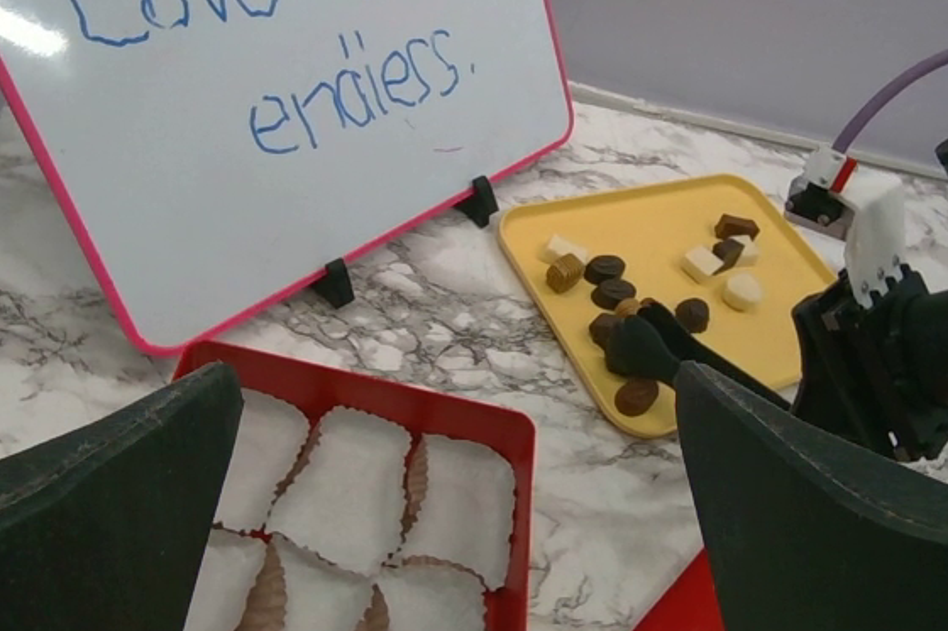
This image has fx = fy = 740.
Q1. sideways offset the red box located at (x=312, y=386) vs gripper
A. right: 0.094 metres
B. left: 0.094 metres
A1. B. left: 0.094 metres

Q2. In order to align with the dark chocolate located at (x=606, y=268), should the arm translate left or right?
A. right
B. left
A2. A. right

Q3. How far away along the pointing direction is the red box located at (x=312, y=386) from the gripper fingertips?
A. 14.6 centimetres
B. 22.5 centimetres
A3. A. 14.6 centimetres

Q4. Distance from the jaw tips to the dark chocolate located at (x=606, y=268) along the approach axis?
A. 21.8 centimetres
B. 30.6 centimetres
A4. B. 30.6 centimetres

